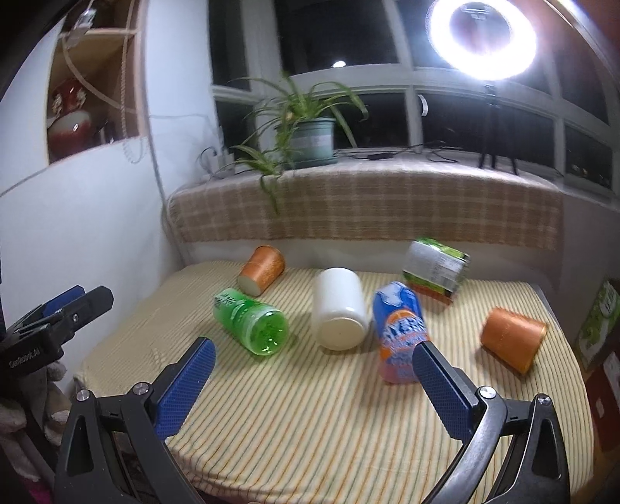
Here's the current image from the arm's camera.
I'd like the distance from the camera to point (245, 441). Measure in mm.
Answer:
196 millimetres
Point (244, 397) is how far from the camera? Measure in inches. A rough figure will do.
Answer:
10 inches
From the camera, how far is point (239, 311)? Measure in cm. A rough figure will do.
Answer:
30 centimetres
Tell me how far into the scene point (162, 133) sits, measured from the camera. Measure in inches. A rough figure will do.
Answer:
20 inches
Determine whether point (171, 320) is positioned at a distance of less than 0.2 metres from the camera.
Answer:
no
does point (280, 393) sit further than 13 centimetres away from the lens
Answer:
yes
